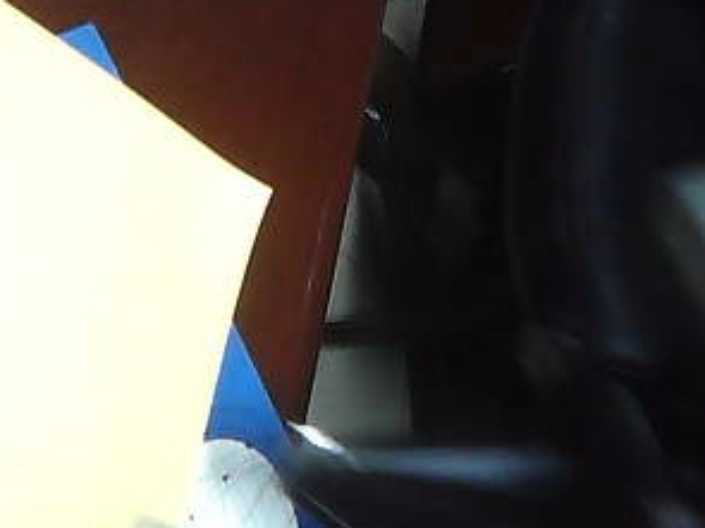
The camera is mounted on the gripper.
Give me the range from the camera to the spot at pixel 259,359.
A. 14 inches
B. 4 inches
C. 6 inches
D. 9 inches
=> A
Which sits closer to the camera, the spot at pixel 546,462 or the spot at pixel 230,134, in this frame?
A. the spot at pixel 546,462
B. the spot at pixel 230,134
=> A
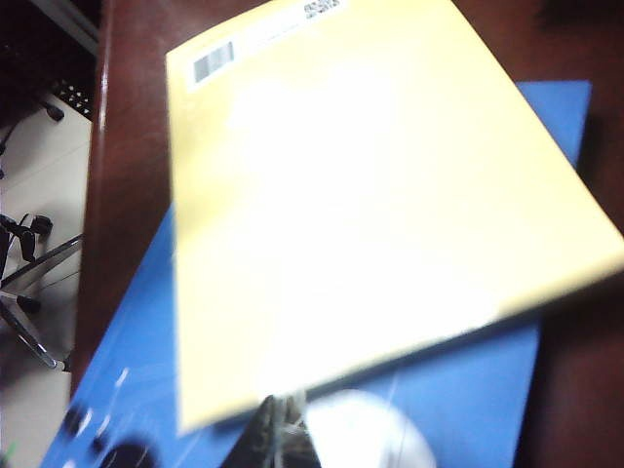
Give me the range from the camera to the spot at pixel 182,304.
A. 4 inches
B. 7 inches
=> B
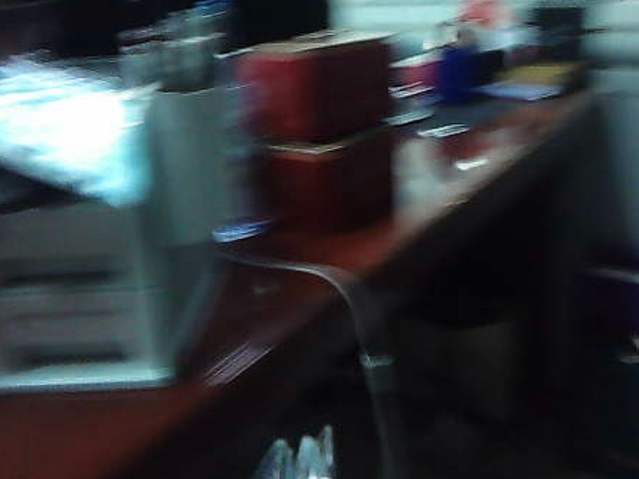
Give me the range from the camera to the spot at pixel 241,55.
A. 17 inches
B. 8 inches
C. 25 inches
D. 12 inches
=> C
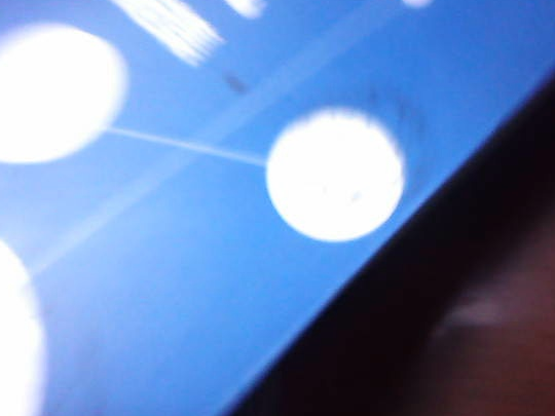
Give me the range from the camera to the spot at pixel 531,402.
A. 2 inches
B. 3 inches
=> B
